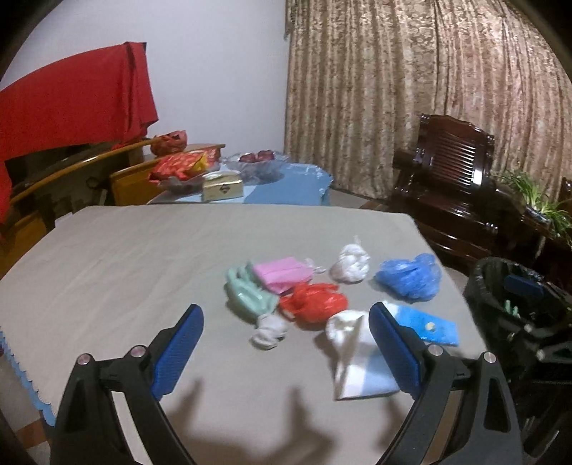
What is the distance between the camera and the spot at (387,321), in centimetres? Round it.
It's 9 cm away.
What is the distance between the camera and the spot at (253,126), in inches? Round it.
Close to 80 in.
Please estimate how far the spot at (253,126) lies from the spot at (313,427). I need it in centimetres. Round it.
The distance is about 237 cm.
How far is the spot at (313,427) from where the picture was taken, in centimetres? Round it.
That's 15 cm.
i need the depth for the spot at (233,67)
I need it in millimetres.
Depth: 1526 mm.
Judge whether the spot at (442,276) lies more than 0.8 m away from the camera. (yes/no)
No.
